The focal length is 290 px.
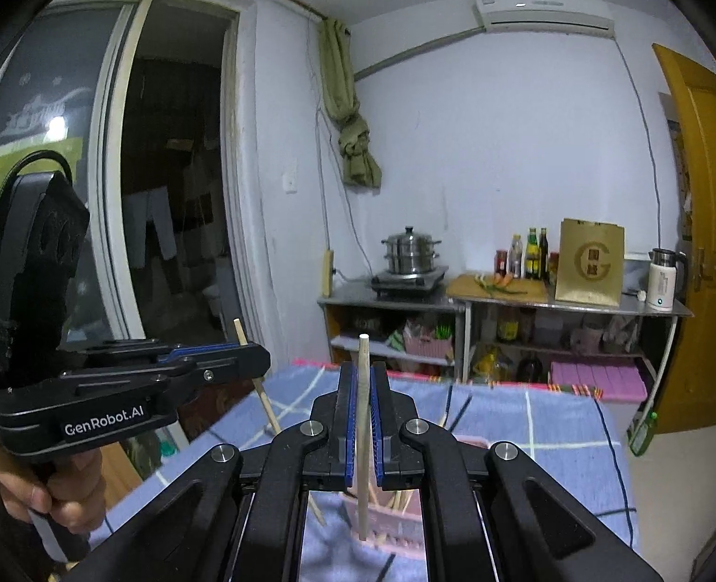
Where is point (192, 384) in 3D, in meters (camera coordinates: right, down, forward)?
(-0.066, 0.037, 0.096)

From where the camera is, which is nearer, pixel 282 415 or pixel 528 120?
pixel 282 415

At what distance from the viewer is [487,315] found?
1.385 m

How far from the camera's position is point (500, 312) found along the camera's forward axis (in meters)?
1.353

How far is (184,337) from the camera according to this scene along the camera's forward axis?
283.9 cm

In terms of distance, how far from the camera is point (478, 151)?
1.322m

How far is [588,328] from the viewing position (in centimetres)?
110.8

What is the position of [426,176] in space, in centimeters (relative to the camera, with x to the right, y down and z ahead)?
(39.2, -65.6, 151.7)

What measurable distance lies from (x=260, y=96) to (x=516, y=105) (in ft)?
4.266

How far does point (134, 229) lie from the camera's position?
197.5 cm

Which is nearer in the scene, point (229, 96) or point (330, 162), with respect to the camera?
point (229, 96)

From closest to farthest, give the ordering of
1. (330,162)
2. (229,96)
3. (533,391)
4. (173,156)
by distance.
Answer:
(533,391), (229,96), (330,162), (173,156)

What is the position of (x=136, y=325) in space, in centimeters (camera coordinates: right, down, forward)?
(-78.4, 11.4, 78.6)

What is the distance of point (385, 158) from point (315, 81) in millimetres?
642

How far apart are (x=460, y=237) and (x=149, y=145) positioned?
290.4 cm

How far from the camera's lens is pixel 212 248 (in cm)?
287.4

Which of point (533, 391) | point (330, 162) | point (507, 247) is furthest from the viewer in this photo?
point (330, 162)

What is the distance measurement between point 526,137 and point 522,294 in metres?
0.856

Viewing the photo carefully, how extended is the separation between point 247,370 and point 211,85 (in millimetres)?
3496

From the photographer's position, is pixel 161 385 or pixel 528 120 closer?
pixel 161 385

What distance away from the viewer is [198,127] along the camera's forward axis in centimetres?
236.6

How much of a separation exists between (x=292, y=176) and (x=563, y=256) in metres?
1.244

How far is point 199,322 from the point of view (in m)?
3.195
